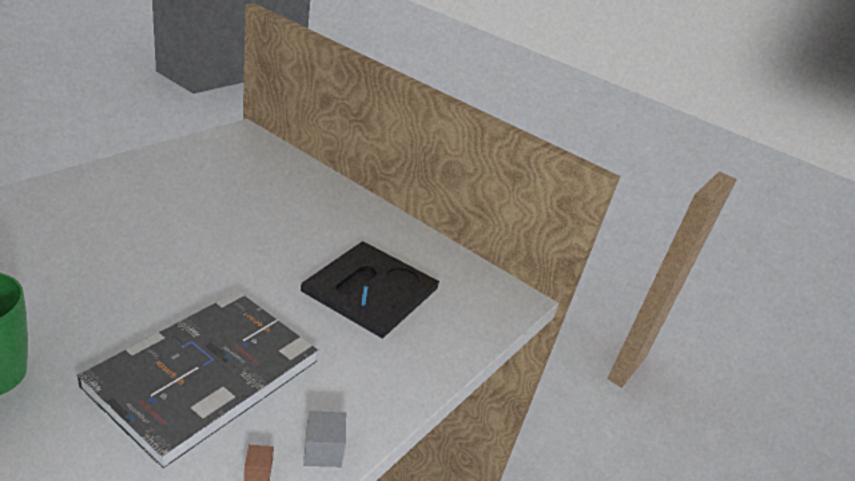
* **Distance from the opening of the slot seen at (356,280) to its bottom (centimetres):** 0.9 cm
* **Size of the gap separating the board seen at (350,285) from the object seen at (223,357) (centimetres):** 7.4 cm
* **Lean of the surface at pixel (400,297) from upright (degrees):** 88 degrees
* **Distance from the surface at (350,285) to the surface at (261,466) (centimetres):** 31.4 cm
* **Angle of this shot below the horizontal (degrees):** 34 degrees
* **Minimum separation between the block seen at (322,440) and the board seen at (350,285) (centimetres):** 15.8 cm
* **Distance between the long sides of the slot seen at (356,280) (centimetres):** 2.7 cm
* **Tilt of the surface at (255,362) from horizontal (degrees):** 0 degrees
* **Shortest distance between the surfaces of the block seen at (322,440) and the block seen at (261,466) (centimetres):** 3.0 cm
